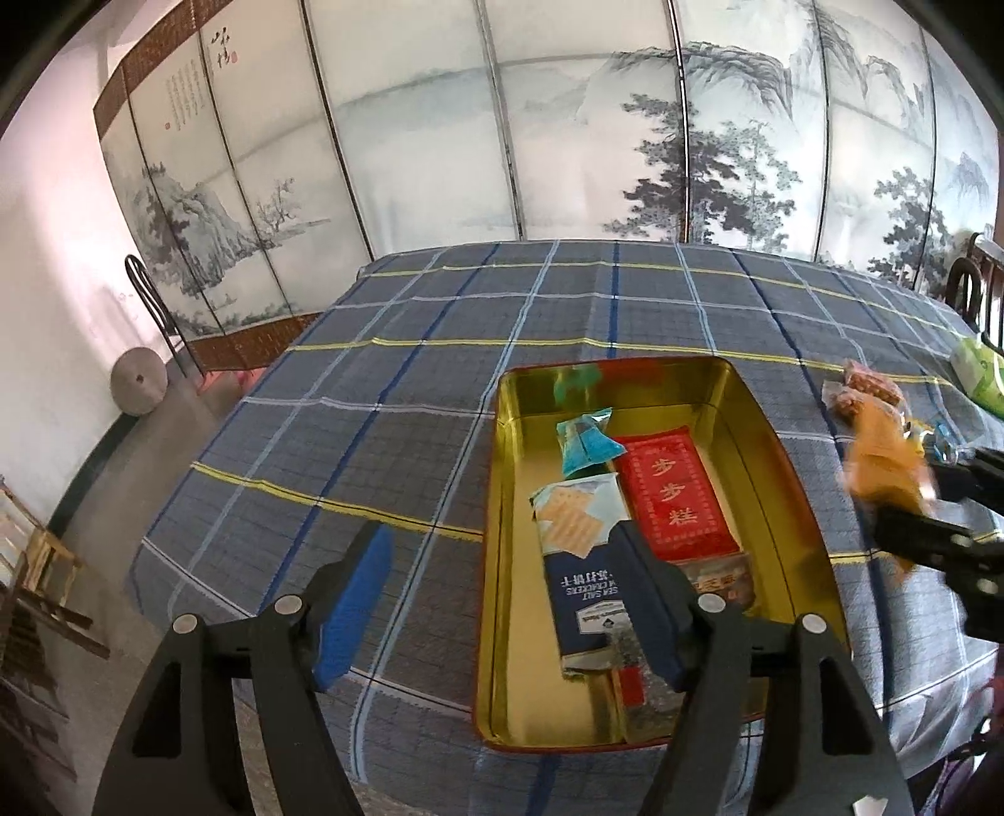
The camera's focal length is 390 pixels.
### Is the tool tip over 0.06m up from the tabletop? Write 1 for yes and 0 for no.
1

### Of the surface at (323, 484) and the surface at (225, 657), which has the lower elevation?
It's the surface at (323, 484).

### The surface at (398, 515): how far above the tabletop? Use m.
It's 0.000m up.

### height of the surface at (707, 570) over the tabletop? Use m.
Its height is 0.026m.

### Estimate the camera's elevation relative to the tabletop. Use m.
The camera is at 0.214m.

